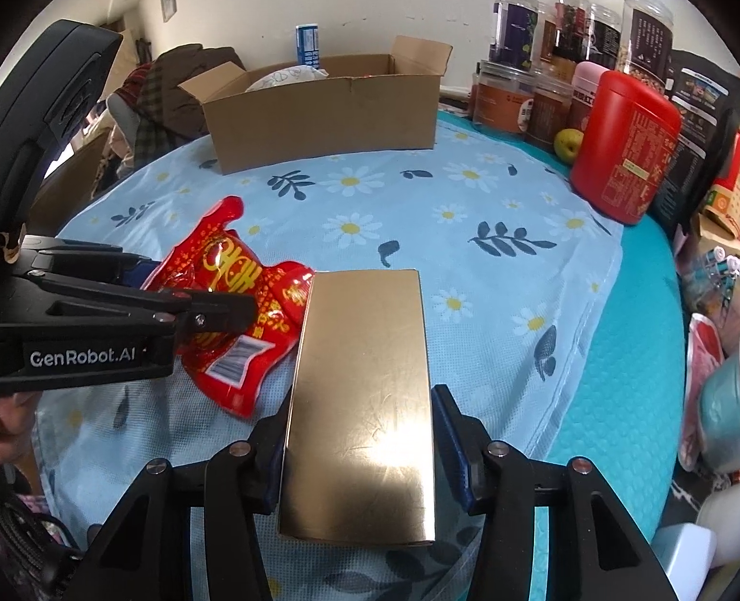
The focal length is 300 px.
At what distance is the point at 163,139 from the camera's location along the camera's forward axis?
583 mm

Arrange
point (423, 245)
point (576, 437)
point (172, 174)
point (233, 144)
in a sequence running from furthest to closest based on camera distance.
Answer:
point (172, 174), point (233, 144), point (423, 245), point (576, 437)

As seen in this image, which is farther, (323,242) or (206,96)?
(206,96)

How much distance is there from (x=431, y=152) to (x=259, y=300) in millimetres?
239

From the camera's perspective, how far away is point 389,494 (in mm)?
66

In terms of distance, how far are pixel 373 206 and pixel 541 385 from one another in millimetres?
162

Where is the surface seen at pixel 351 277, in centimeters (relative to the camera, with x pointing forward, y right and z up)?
(11.6, -0.7, 0.9)

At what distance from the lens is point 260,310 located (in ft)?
0.439

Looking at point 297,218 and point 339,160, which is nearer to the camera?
point 297,218

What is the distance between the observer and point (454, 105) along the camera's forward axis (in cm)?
45.7

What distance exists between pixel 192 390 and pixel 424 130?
30.2 cm

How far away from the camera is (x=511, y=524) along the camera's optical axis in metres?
0.044

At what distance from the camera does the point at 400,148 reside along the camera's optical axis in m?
0.283

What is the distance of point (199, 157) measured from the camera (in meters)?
0.293

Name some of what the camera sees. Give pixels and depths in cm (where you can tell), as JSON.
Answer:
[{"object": "gold box", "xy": [361, 398], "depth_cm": 8.4}, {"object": "red canister", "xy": [625, 153]}]

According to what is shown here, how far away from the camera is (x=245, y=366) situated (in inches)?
4.67

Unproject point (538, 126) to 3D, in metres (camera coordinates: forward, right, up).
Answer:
(0.316, 0.238, 0.250)

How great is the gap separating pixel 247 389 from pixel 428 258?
0.123 m
